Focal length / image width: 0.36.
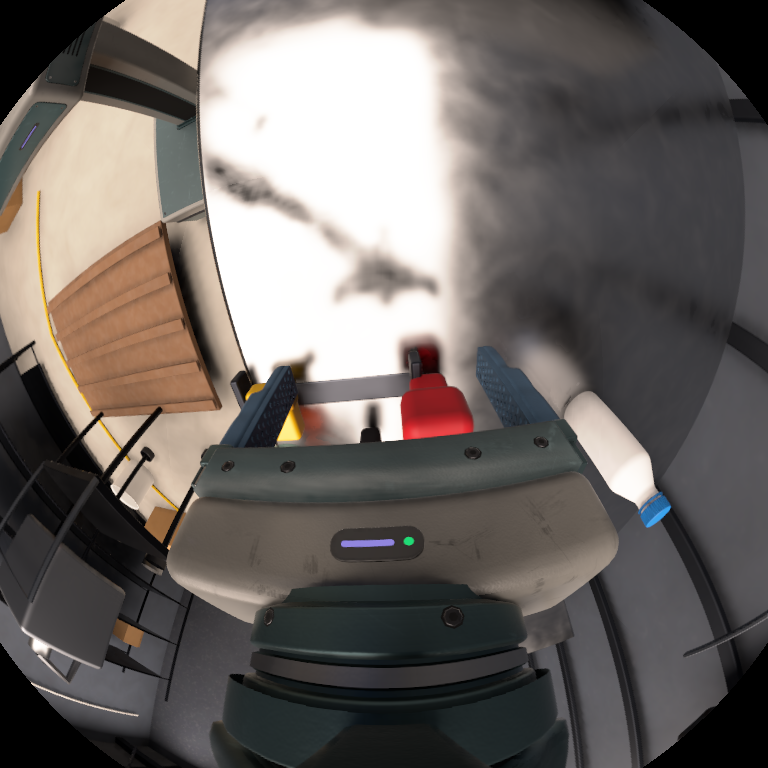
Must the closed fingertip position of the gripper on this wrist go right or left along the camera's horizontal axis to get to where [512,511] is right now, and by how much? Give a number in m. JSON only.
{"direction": "right", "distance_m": 0.028}

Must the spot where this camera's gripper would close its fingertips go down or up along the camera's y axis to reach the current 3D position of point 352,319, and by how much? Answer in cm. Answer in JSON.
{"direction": "up", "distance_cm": 5.0}

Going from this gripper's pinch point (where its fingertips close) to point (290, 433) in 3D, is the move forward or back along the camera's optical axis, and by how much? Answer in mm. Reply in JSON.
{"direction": "forward", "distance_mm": 97}

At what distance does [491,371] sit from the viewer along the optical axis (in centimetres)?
13.4

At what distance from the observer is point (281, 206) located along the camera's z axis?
0.191 meters

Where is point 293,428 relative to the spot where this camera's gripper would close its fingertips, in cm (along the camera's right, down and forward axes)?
(-8.8, 5.1, 9.4)

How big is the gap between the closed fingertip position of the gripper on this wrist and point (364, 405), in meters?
0.137

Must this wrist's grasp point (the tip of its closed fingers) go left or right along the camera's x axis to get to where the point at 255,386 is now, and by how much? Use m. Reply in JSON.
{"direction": "left", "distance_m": 0.125}

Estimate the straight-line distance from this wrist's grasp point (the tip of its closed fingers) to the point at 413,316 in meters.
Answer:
0.101

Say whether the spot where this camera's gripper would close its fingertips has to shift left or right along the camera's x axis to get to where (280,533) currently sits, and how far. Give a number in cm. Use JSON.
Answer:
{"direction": "left", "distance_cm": 2.3}

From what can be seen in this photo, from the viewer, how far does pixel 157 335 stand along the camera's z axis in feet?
3.060

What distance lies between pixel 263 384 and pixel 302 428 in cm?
5.9

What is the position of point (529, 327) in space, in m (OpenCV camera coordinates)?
(0.145, -0.056, 0.249)

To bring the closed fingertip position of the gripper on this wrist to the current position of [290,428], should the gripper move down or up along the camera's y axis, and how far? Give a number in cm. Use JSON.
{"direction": "down", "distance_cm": 5.1}

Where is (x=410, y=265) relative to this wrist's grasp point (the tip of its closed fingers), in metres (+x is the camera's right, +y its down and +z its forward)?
(0.022, -0.092, 0.058)

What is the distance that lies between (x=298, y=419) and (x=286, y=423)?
0.014 metres

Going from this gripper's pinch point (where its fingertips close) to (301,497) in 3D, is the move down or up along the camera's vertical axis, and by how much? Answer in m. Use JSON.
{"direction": "down", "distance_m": 0.036}

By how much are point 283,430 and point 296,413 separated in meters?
0.022

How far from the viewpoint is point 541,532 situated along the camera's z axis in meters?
0.046

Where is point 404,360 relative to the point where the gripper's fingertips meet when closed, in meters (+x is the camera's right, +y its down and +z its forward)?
(0.020, -0.014, 0.105)
